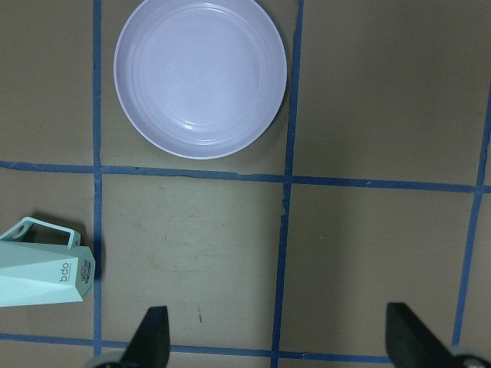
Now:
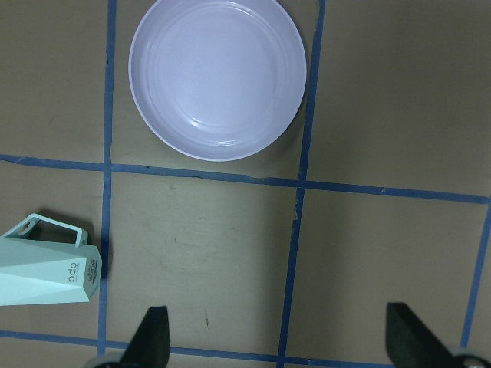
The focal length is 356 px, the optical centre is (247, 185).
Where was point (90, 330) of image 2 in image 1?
[86, 330]
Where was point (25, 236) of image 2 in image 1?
[20, 239]
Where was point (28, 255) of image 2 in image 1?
[22, 257]
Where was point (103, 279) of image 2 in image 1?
[96, 279]
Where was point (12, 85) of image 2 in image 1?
[3, 92]
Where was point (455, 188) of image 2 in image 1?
[440, 178]
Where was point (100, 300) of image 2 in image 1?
[95, 300]
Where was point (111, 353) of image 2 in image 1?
[109, 352]
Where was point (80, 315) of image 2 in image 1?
[75, 316]
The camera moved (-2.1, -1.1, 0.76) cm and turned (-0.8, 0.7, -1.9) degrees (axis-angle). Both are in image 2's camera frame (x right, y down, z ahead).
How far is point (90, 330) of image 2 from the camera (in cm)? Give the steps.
In image 1: (86, 330)
Lens distortion: small
With the camera's turn undone = (86, 330) rotated by (0.8, -0.7, 1.9) degrees = (77, 320)
Shift in x = 77 - 90 = -13 px
Pixels from centre = 77 - 247 = -170 px
Depth = (focal length * move right - pixels from centre * move ahead) / shift = (356 * (-2.1) - (-170) * 0.76) / (-13) = (-747.6 - (-129.2)) / (-13) = -618.4 / (-13) = 47.6 cm
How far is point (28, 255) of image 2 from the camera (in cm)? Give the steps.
In image 1: (22, 257)
Lens distortion: small
With the camera's turn undone = (22, 257) rotated by (0.8, -0.7, 1.9) degrees = (14, 245)
Shift in x = 14 - 28 = -14 px
Pixels from centre = 14 - 247 = -233 px
Depth = (focal length * move right - pixels from centre * move ahead) / shift = (356 * (-2.1) - (-233) * 0.76) / (-14) = (-747.6 - (-177.08)) / (-14) = -570.52 / (-14) = 40.8 cm
